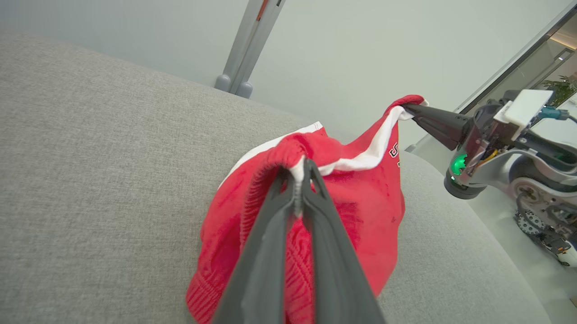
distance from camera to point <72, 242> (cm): 12.5
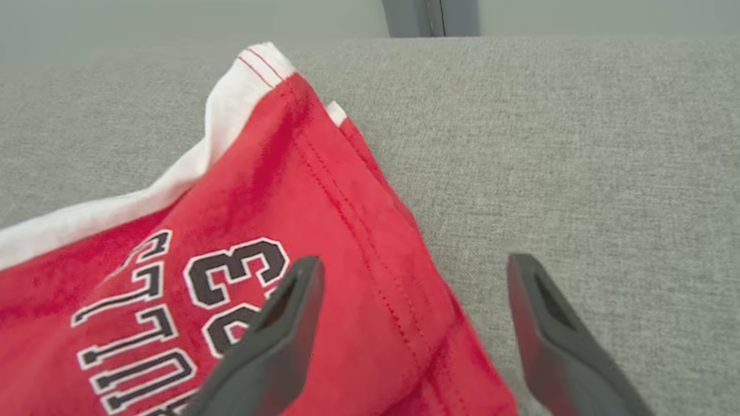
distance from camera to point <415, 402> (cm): 11.9
